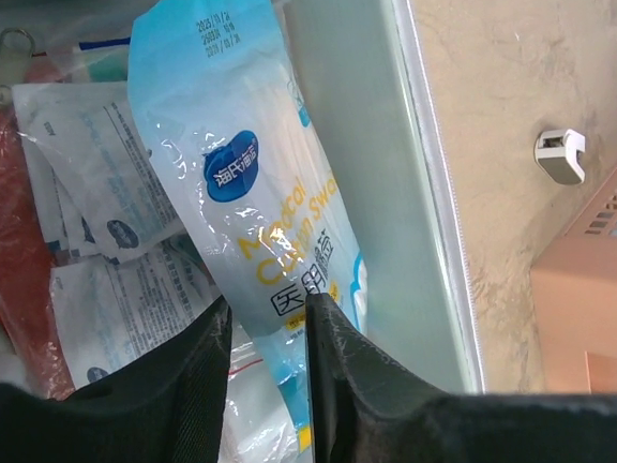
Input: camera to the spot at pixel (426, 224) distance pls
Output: The spot at pixel (426, 224) has a depth from the camera of 0.182 m.
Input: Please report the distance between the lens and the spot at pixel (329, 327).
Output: From the viewpoint of this photo, the spot at pixel (329, 327) is 0.116 m away.
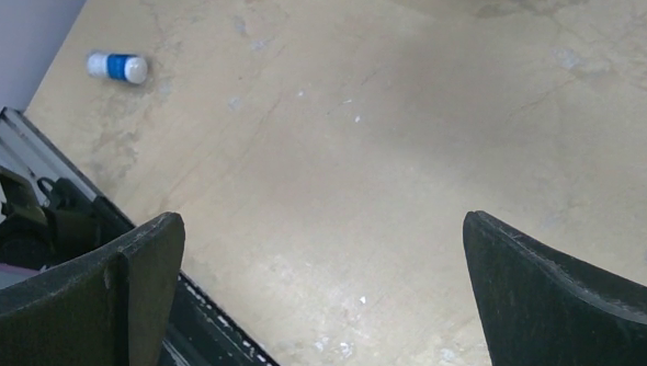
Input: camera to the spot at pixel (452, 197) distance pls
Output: The spot at pixel (452, 197) has a depth from the camera of 0.400 m.
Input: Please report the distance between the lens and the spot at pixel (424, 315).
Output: From the viewpoint of this photo, the spot at pixel (424, 315) is 0.393 m away.
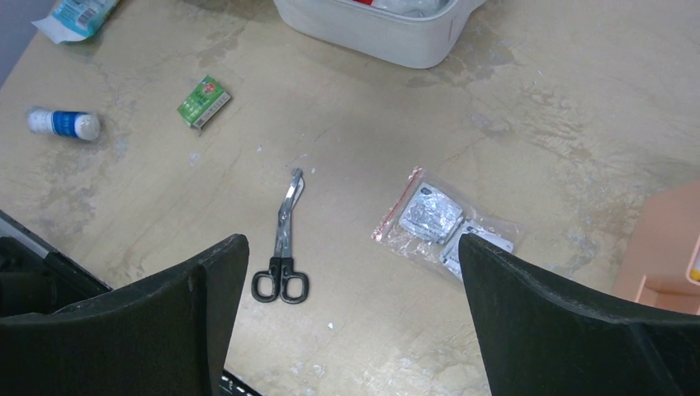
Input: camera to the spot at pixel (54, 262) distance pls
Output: The spot at pixel (54, 262) has a depth from the camera of 0.428 m.
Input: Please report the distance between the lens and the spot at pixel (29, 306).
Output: From the viewpoint of this photo, the spot at pixel (29, 306) is 0.382 m away.
